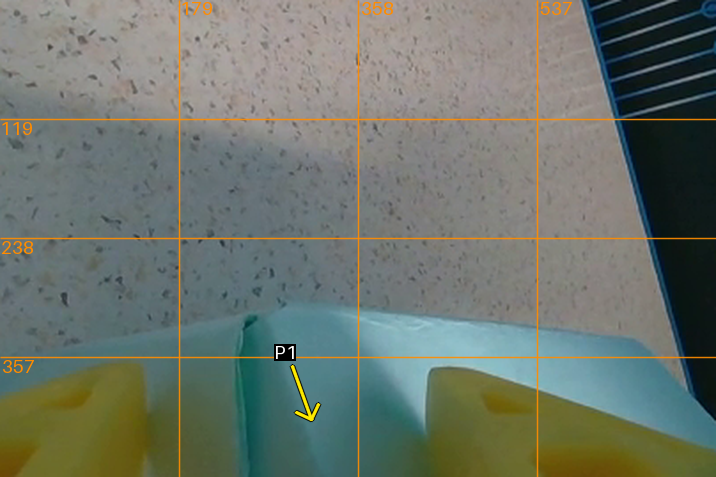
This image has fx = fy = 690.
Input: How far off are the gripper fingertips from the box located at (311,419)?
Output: 0.013 m
